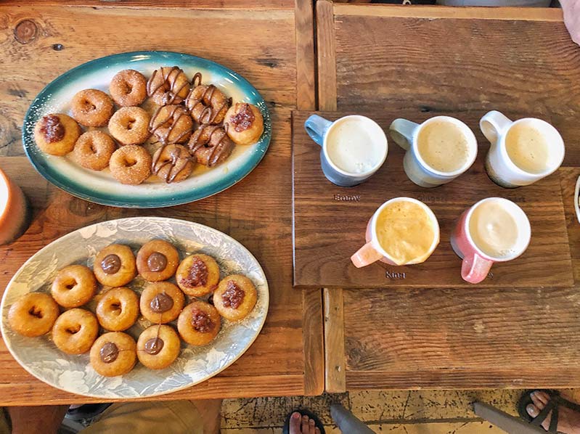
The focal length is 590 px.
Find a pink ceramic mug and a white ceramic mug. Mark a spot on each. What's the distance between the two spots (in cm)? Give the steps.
Pink ceramic mug: at (476, 249), depth ≈ 73.8 cm
White ceramic mug: at (508, 141), depth ≈ 79.6 cm
Difference in the image plane ≈ 15.3 cm
Depth difference = 79.6 - 73.8 = 5.8 cm
Distance = √(difference in the image plane² + depth difference²) = √(15.3² + 5.8²) = 16.4 cm
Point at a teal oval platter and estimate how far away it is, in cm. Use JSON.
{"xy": [153, 184], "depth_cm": 82.6}
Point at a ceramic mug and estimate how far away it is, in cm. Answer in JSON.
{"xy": [419, 160], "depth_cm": 76.2}
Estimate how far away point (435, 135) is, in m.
0.787
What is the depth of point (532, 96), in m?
0.913
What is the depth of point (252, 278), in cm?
79.5
